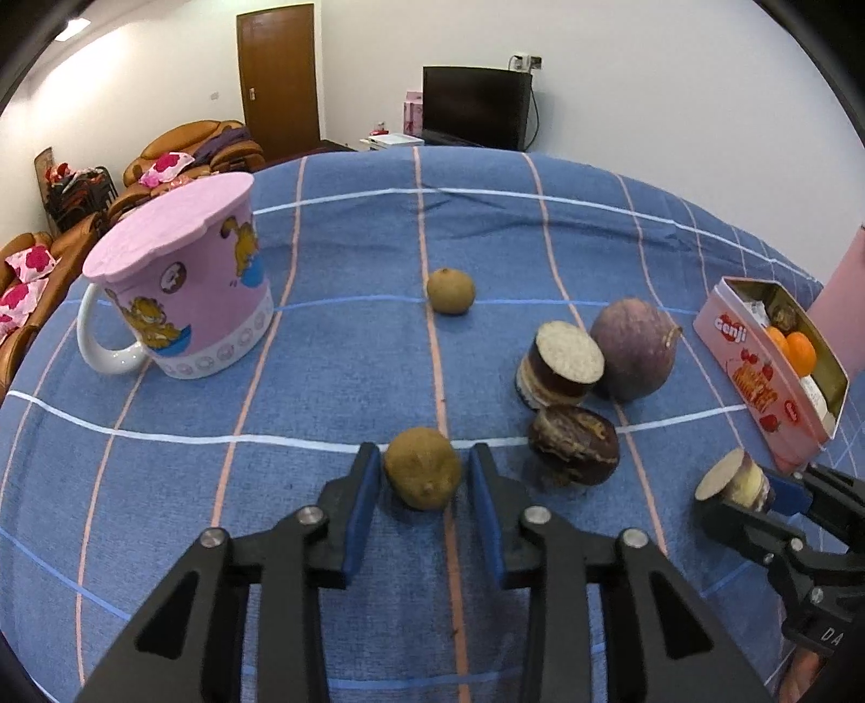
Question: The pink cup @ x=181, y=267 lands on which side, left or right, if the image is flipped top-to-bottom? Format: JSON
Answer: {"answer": "left"}

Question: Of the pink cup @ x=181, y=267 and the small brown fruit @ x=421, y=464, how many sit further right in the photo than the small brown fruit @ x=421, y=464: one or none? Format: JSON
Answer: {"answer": "none"}

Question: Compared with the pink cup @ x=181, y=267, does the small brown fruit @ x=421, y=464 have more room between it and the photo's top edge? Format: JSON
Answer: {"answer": "yes"}

